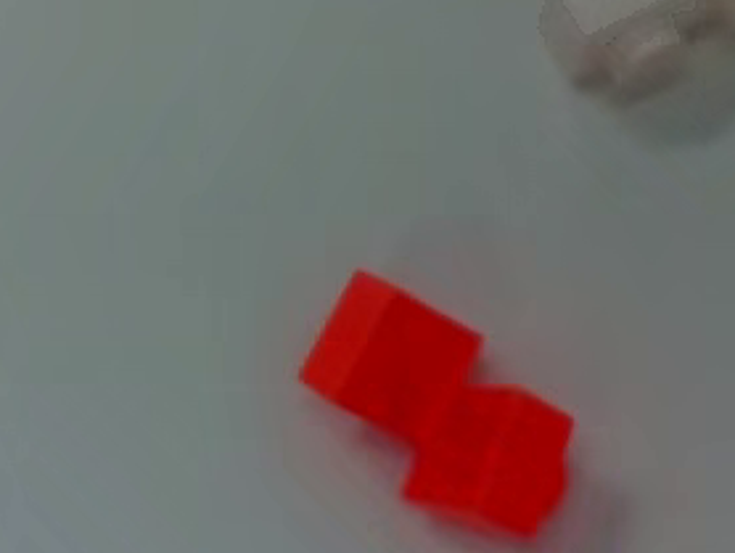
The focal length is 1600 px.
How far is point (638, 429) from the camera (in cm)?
20.3
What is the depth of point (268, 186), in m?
0.213
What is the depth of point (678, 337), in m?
0.205
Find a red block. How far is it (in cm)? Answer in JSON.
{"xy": [389, 361], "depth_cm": 19.4}
